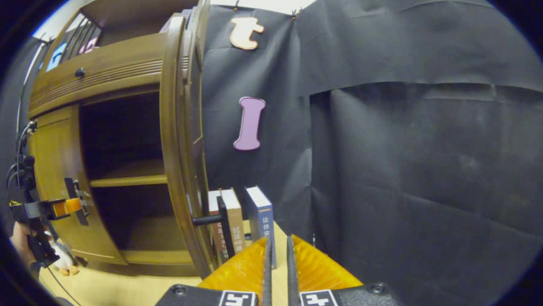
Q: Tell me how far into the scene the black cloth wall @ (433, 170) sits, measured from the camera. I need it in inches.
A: 16.2 in.
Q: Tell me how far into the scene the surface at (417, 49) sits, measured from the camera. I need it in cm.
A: 36.1 cm.
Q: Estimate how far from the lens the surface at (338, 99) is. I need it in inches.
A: 29.4 in.
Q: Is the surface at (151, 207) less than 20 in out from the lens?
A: No.
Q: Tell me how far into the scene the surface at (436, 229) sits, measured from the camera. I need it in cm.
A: 38.8 cm.
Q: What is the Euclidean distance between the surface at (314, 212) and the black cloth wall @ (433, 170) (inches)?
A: 33.0 in.
